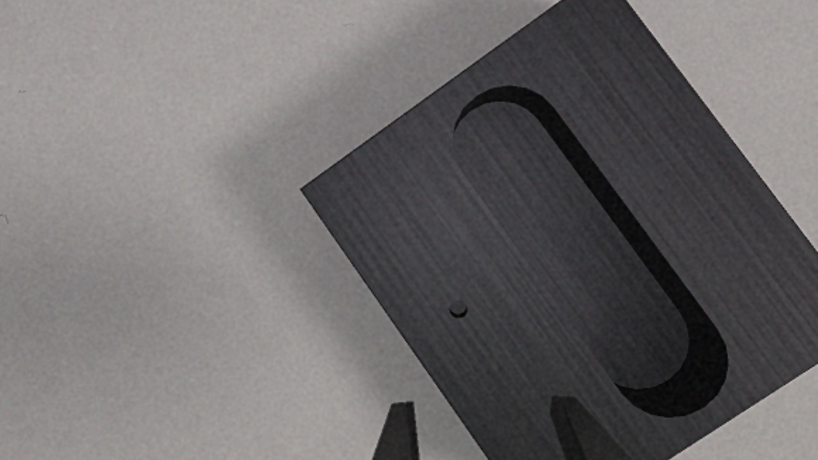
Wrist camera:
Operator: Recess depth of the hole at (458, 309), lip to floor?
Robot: 0.7 centimetres.
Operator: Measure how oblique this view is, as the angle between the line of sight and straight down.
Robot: 3°.
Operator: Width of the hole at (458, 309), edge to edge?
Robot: 0.4 centimetres.
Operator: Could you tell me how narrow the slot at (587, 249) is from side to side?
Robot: 2.7 centimetres.
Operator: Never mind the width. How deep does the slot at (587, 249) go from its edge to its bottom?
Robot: 2.5 centimetres.
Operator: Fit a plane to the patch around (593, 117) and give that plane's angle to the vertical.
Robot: 90°.
